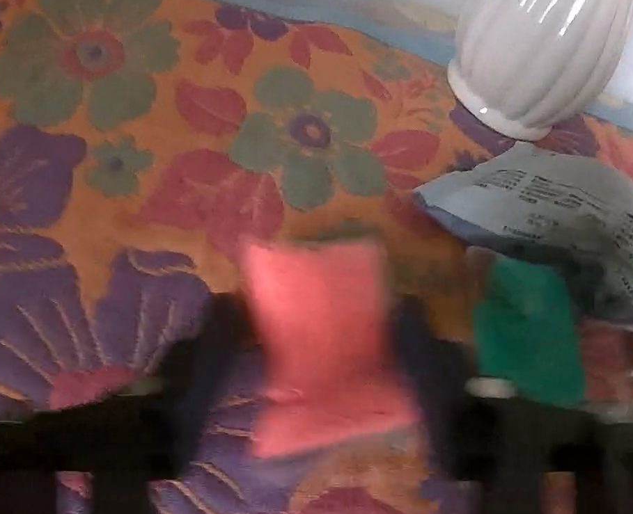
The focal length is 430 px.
### How far does pixel [191, 18] lie from the point of view of this shot? Use inches. Round it. Leave out the unit.
7

### What's the camera depth reading for the crumpled pale blue packet located at [576, 211]? Use inches. Round it. Leave out the unit.
5

### Report the point-to-point distance between pixel [313, 356] and pixel [191, 18]. Use inches. Round it. Leave out the unit.
7

### Work out whether pixel [365, 492] or pixel [360, 126] is the more distant one.
pixel [360, 126]

### What depth does the camera see pixel [201, 53] at? Use inches. Round it. Leave out the unit.
7

### Would pixel [342, 335] be farther from the viewpoint than pixel [96, 122]?
no

### Estimate depth: pixel [313, 356]. Use inches. Round it. Leave out the unit.
4

